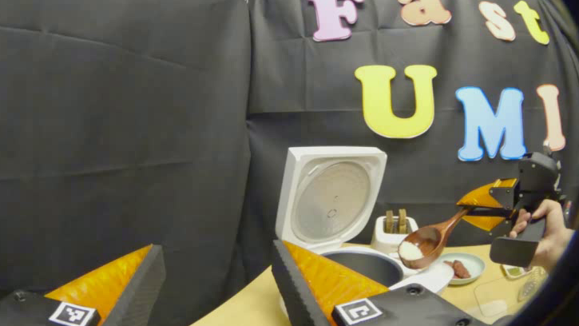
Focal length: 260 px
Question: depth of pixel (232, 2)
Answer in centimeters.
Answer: about 113.3 cm

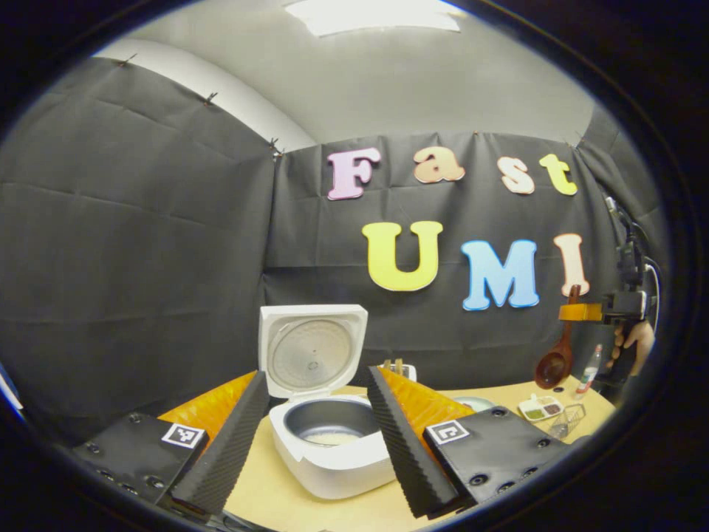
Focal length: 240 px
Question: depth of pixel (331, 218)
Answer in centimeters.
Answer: about 117.7 cm

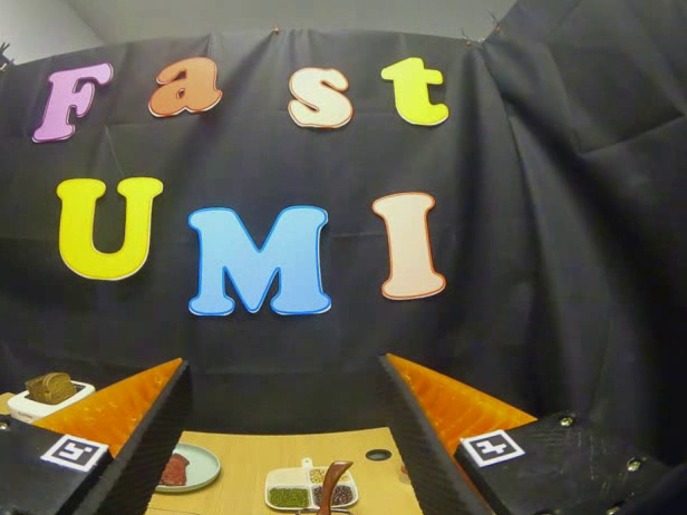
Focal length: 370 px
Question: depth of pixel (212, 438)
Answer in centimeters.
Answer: about 74.0 cm

